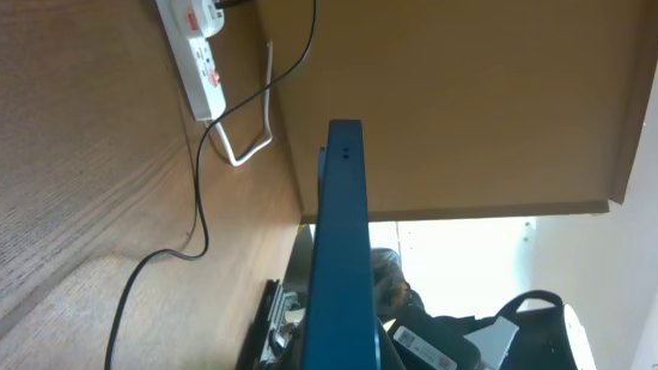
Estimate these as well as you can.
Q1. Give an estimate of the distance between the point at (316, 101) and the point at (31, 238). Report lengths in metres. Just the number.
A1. 0.689

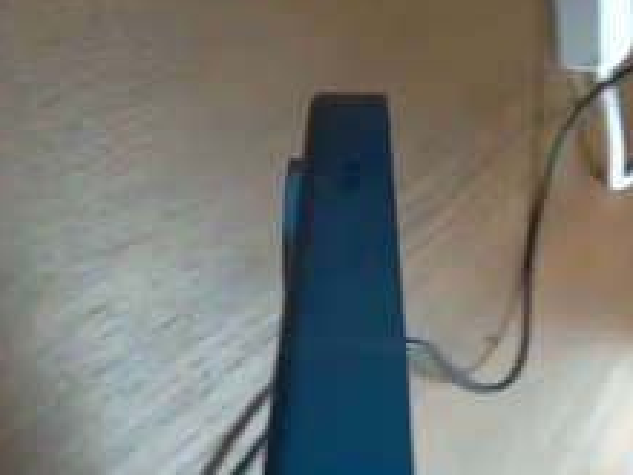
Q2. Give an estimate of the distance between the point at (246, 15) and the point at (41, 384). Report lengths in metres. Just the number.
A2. 0.127

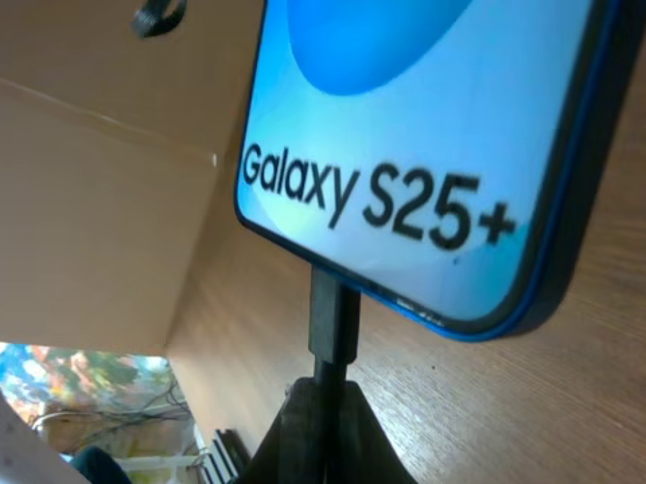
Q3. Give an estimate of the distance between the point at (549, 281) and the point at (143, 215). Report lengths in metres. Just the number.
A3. 0.820

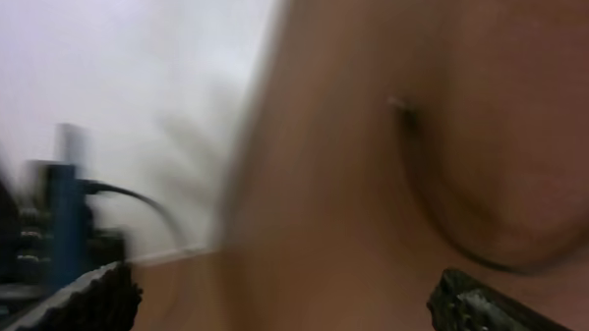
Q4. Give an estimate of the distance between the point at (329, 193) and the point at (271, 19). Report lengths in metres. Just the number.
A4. 0.250

